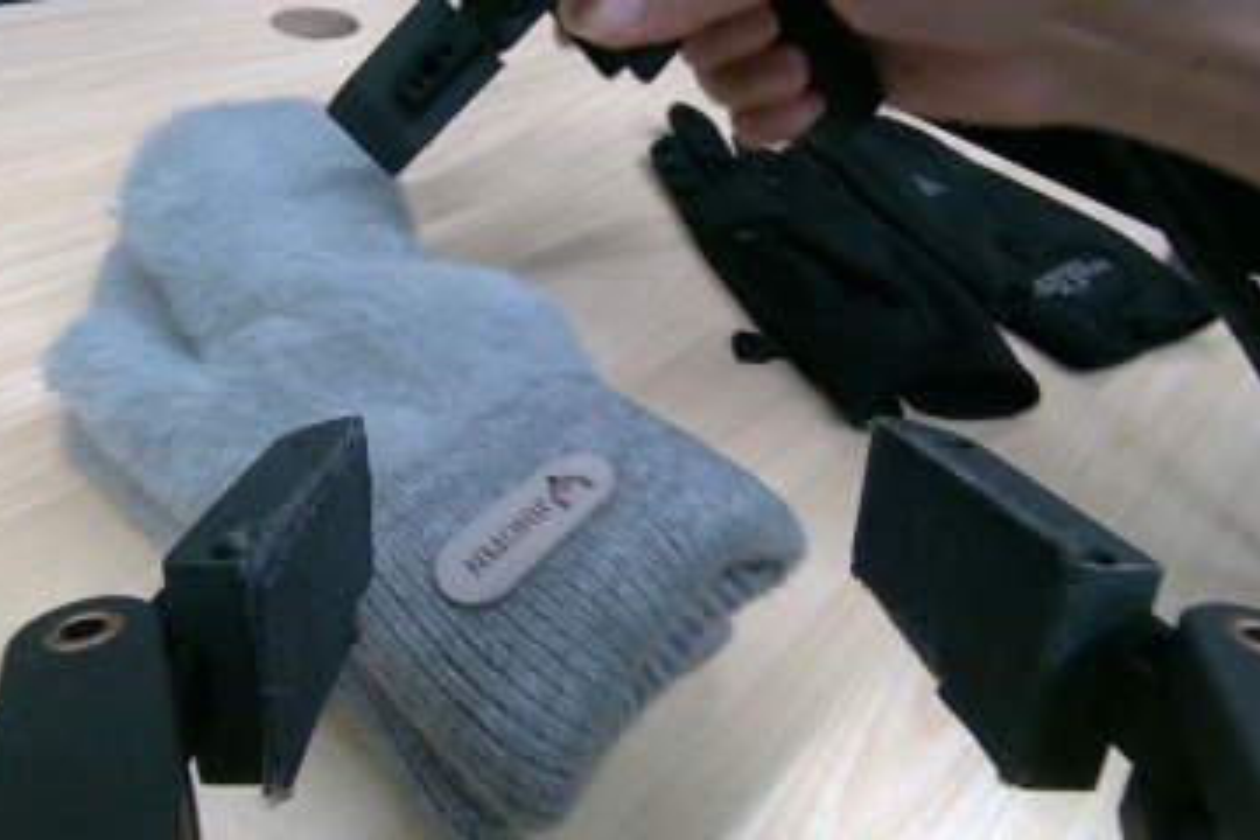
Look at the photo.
Q: If I want to set a napkin beside the glove seen at column 845, row 295 on the side away from the mitten seen at column 1065, row 281, which side of the glove seen at column 845, row 295 is that in the image, left or right?
A: Left
Q: Measuring distance in pixels from the image's bottom edge, which of the mitten seen at column 1065, row 281 or the small pale label seen at column 509, row 537 is farther?
A: The mitten
Q: Once the picture is given a quarter turn to the right, is the mitten seen at column 1065, row 281 positioned lower or higher than the small pale label seen at column 509, row 537?
A: Lower
Q: In the camera view, does sliding the glove seen at column 845, row 295 toward the small pale label seen at column 509, row 537 mean moving it left or right?
A: Left
Q: Imagine walking toward the camera from a point far beyond both objects along its line of sight. Which would you reach first, the mitten seen at column 1065, row 281 or the small pale label seen at column 509, row 537?
A: The mitten
